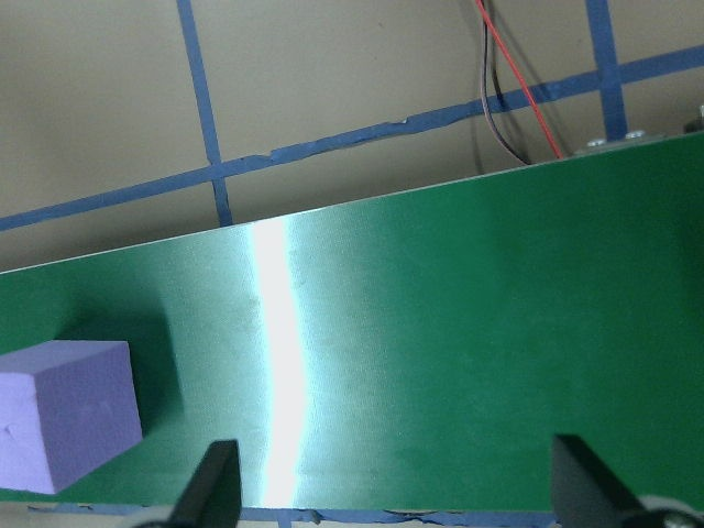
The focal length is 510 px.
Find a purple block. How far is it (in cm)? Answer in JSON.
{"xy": [69, 417], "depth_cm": 24.8}
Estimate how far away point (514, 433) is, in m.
0.220
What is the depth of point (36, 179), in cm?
38.9
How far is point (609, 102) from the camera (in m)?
0.258
